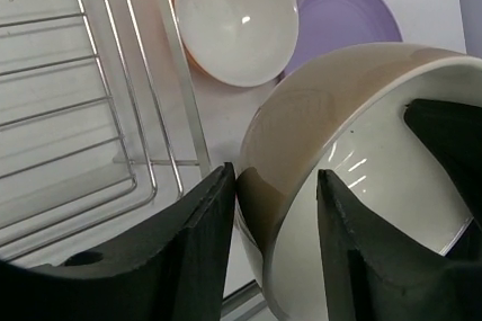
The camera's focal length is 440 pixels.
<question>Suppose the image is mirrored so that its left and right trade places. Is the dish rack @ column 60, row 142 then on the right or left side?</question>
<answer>Right.</answer>
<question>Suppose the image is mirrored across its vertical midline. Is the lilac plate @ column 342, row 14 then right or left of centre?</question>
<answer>Left.</answer>
